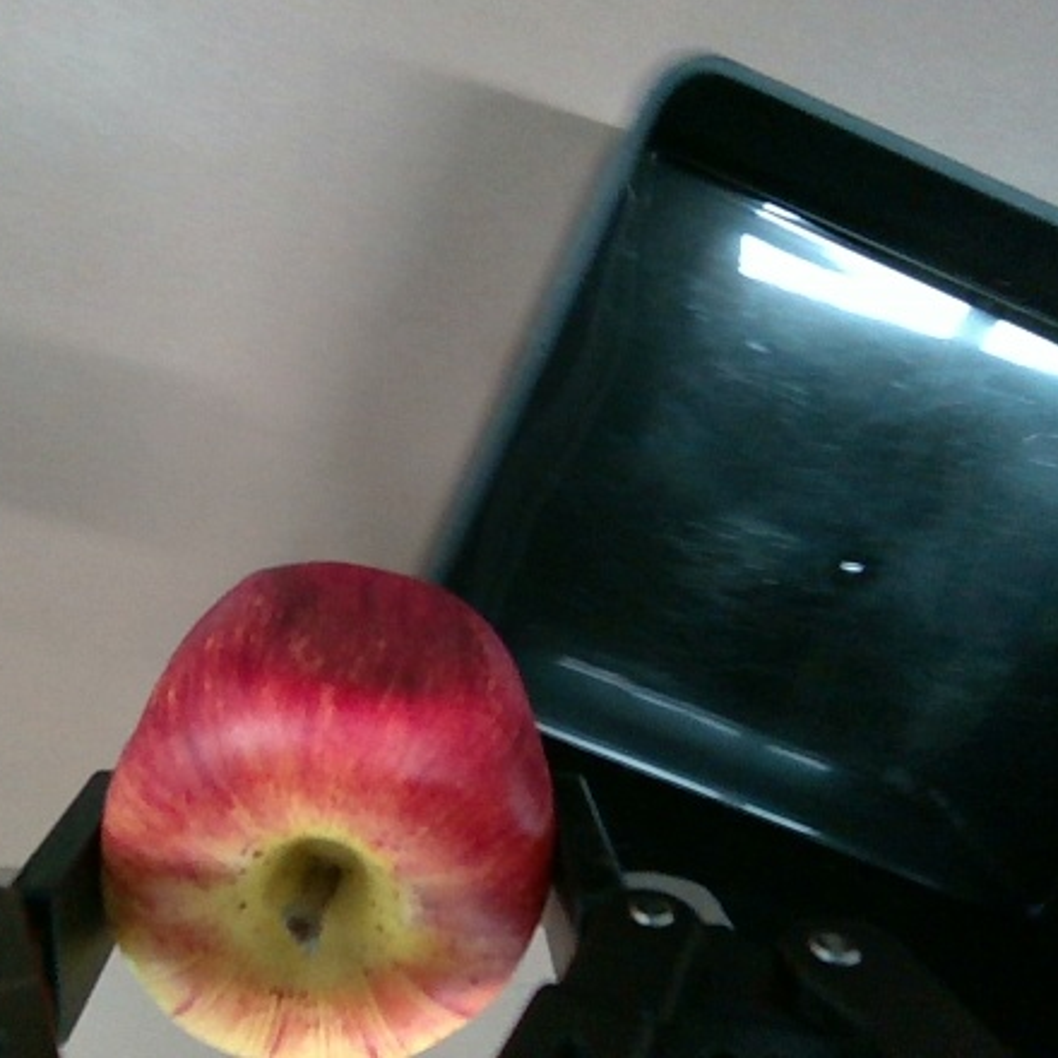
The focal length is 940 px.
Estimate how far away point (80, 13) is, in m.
0.316
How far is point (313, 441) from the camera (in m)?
0.354
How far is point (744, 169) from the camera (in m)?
0.304
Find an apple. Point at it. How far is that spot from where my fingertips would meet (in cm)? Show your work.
Where the fingertips would meet: at (336, 843), depth ≈ 16.4 cm
Apple: at (333, 806), depth ≈ 12.2 cm
Forward = object depth − fingertip depth = 12.2 − 16.4 = -4.2 cm
Right of the fingertips ≈ 0.2 cm
Down from the fingertips ≈ -2.1 cm
Straight-line distance = √(forward² + right² + down²) = √((-4.2)² + 0.2² + (-2.1)²) = 4.7 cm
